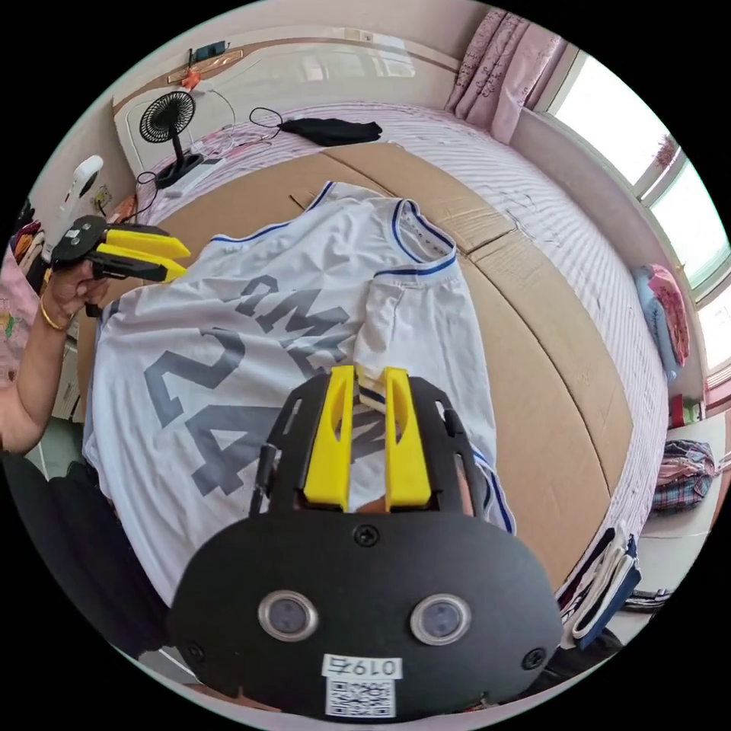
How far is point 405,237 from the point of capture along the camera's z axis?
32.8 centimetres

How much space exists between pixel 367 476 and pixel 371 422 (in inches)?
2.42

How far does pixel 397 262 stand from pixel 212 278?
0.946 ft

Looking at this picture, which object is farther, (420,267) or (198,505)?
(420,267)

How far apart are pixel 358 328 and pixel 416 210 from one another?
0.30 m

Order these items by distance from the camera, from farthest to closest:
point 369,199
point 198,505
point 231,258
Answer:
point 369,199 > point 231,258 > point 198,505

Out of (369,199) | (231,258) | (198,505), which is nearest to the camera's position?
(198,505)

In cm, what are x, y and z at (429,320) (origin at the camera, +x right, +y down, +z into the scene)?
(8.6, -7.4, 29.1)

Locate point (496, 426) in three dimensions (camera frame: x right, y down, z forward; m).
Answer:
(0.183, 0.078, 0.270)

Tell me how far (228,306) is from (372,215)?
292mm

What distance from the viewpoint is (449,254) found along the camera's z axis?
1.035 feet

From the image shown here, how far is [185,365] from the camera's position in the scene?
224 mm

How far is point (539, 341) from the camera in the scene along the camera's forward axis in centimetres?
33.1

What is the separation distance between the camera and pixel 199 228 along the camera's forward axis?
0.30 meters

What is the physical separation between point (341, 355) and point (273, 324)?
0.324 ft

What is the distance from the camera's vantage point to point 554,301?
0.37 m

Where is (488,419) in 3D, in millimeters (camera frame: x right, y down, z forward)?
(166, 66, 267)

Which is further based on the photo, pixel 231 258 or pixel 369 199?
pixel 369 199

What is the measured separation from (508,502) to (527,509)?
61 mm

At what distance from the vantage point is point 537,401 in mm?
291

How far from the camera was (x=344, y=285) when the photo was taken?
28.6 cm

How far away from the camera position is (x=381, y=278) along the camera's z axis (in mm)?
291

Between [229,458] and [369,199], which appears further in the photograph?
[369,199]
